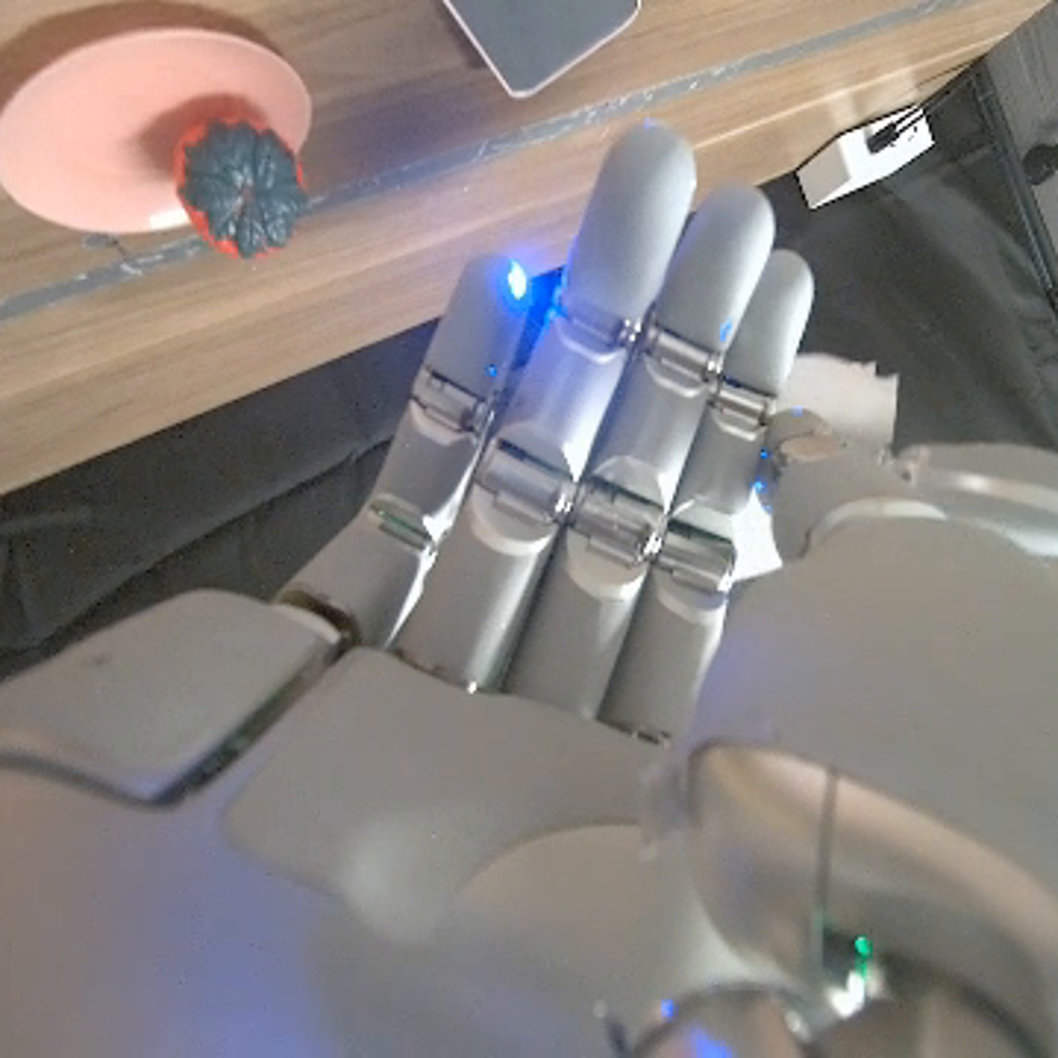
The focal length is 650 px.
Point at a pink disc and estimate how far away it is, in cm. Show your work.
Pixel: (98, 116)
Edges: (25, 204), (264, 48)
Span in the image = sqrt((264 - 25)**2 + (204 - 48)**2) = 285 px
Physical span ~ 9.4 cm
Distance from the camera = focal length * physical span / span in the image = 650 * 9.4 / 285 = 21.4 cm
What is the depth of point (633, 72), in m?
0.360
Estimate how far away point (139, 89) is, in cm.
20.5
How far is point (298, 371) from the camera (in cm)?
55.3
